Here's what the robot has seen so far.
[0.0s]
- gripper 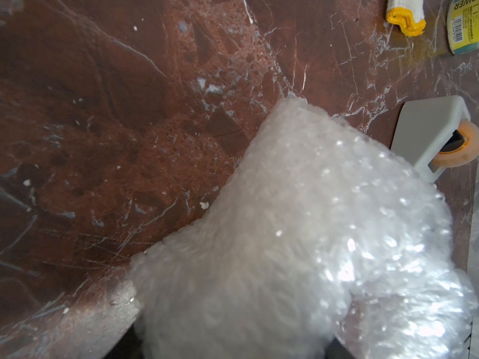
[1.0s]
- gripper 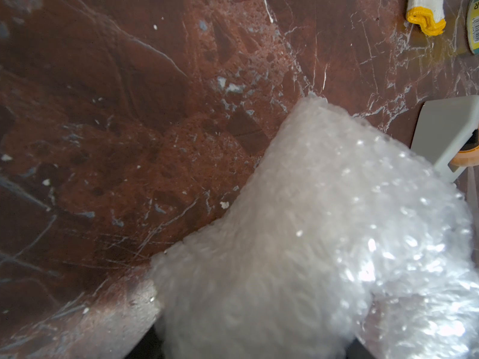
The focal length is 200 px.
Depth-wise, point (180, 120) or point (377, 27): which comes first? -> Point (180, 120)
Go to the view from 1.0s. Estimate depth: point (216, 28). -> About 4.8 inches
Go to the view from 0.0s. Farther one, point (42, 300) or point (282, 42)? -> Point (282, 42)
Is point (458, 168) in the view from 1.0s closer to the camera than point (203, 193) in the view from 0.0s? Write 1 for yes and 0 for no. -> 0
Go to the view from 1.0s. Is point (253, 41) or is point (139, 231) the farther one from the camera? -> Point (253, 41)
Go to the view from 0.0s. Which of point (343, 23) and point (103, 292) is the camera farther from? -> Point (343, 23)
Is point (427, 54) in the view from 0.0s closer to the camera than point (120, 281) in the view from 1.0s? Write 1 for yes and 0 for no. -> 0
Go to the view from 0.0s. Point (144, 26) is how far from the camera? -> About 4.2 inches
